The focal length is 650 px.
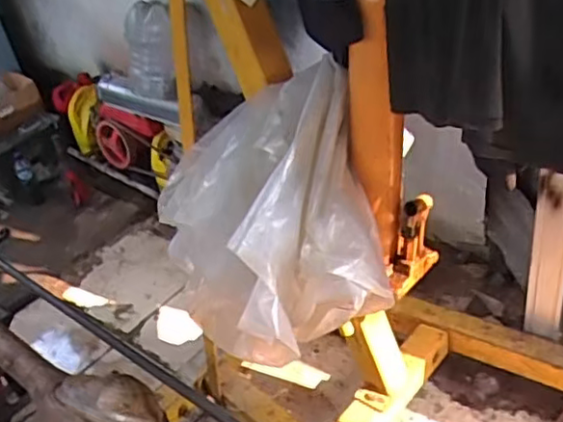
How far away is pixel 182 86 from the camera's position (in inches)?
44.72

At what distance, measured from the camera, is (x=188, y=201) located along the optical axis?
99.2cm

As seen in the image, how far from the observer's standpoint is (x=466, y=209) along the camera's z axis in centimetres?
188.8

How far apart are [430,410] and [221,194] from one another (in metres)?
0.922

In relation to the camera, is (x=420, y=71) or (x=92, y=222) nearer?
(x=420, y=71)

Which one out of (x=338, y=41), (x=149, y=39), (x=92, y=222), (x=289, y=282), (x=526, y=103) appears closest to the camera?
(x=526, y=103)

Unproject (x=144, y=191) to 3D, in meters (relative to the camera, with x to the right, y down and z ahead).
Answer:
(-0.501, -0.072, 2.376)

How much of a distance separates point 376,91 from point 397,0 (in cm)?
16.8

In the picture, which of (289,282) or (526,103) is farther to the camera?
(289,282)

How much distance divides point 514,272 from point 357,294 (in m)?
1.099

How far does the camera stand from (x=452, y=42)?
2.628ft

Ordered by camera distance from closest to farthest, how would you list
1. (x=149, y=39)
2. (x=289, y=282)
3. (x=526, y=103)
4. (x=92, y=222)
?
(x=526, y=103)
(x=289, y=282)
(x=149, y=39)
(x=92, y=222)

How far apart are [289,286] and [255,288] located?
0.241ft

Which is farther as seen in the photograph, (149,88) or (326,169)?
(149,88)

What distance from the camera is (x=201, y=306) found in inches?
44.57

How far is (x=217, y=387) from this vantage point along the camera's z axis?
60.49 inches

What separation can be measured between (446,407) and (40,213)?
1534 millimetres

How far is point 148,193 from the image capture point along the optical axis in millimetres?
2373

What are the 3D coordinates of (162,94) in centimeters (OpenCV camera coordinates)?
(-36.2, -35.3, 198.2)

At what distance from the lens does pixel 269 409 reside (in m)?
1.493

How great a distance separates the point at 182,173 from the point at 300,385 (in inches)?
35.75

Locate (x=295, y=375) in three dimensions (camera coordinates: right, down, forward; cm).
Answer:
(3.8, 44.5, 176.2)

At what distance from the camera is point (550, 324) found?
4.967 feet
